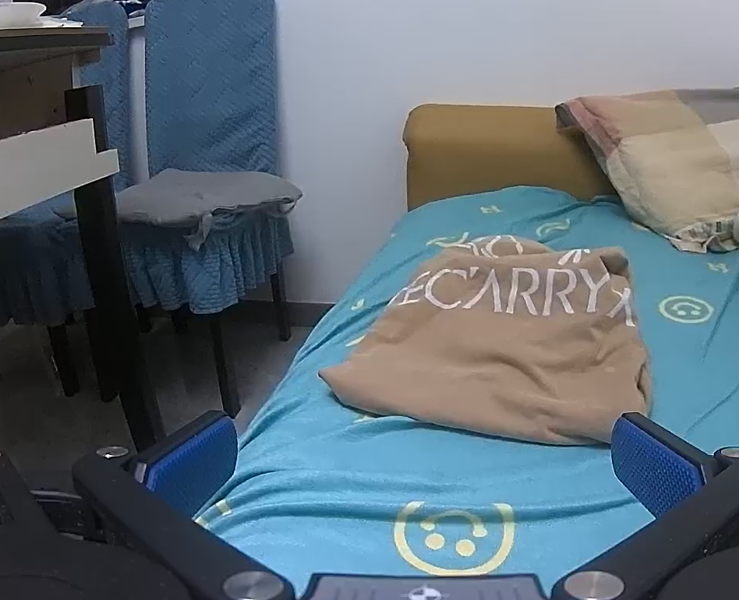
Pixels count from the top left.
Point (617,293) to point (333,217), how far? (Unit: mm)
=> 1021 millimetres
Give me the depth of point (643,22). (Unit: mm)
=> 1073 millimetres
Calculate the distance from point (467,21) to point (20,76). (Unit: mm)
=> 930 millimetres
